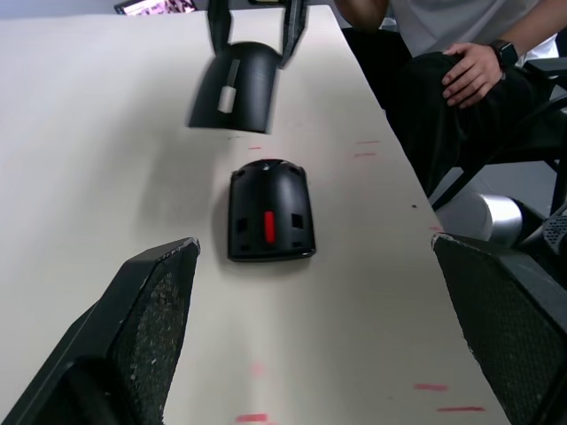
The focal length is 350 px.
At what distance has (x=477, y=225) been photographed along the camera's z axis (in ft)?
1.393

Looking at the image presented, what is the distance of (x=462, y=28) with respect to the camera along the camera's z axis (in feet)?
2.880

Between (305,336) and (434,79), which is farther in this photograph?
(434,79)

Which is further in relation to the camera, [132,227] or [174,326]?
[132,227]

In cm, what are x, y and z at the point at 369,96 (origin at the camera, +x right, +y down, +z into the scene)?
(9.7, -13.0, 38.9)

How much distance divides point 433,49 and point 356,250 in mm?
881

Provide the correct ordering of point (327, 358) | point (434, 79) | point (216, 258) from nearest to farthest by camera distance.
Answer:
point (327, 358) < point (216, 258) < point (434, 79)

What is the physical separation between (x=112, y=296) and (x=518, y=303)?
0.254 ft

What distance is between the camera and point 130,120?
372 millimetres

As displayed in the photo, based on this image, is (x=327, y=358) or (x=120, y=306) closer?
(x=120, y=306)

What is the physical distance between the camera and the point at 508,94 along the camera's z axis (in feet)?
2.785

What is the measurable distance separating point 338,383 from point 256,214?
0.111m

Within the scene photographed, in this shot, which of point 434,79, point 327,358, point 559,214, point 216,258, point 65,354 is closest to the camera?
point 65,354

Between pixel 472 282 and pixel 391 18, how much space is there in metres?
1.074

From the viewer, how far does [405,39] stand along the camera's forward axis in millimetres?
927

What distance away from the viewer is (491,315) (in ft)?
0.248

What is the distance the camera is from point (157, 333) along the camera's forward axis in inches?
2.80

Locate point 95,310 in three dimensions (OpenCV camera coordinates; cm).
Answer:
(-3.4, 1.8, 6.3)

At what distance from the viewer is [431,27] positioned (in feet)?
2.938

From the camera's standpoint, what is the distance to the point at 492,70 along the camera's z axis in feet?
2.574

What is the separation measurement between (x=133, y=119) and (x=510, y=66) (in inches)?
35.10

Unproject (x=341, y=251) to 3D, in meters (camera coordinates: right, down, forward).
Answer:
(0.039, 0.026, 0.235)

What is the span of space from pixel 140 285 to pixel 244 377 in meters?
0.133
